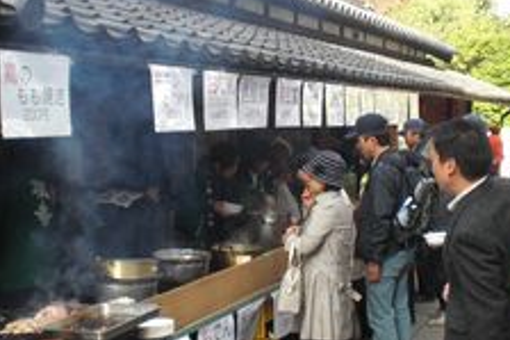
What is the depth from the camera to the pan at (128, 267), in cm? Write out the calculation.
Edge pixels: (101, 269), (157, 269)
Real size across the view ≈ 31.5 cm
Apparent size = 157 − 101 = 56 px
Focal length ≈ 860 px
Depth = focal length × real size ÷ apparent size = 860 × 31.5 ÷ 56 = 483.8 cm
